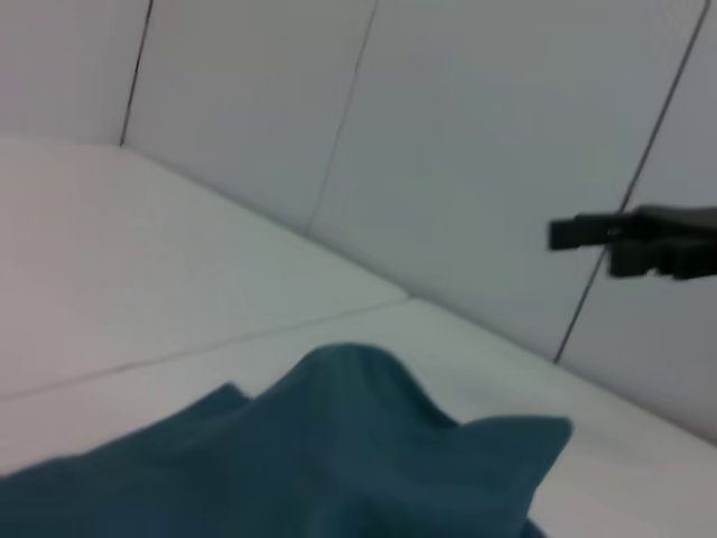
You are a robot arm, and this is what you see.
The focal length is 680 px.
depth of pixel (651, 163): 29.6 in
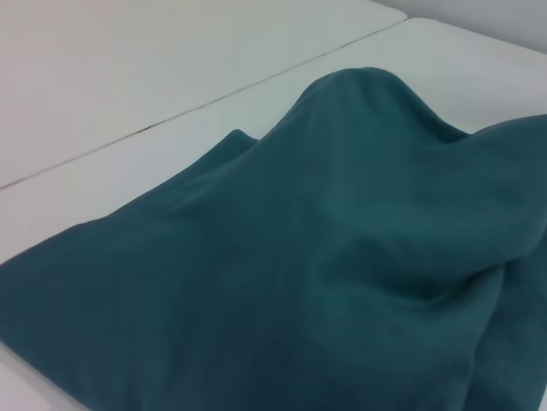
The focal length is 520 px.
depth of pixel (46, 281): 10.7 in
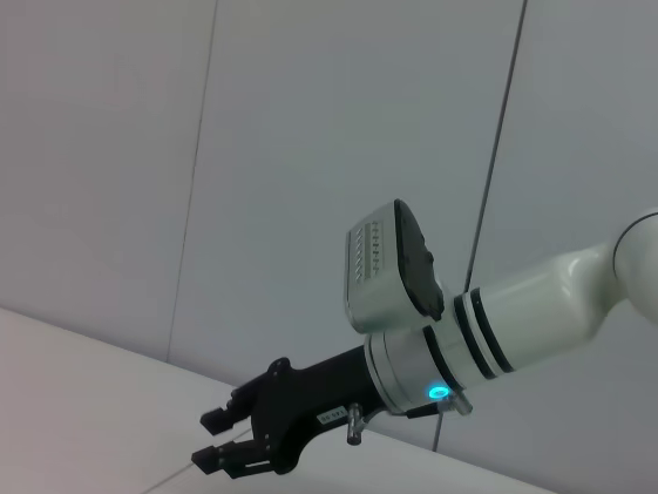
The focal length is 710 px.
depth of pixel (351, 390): 20.0 in
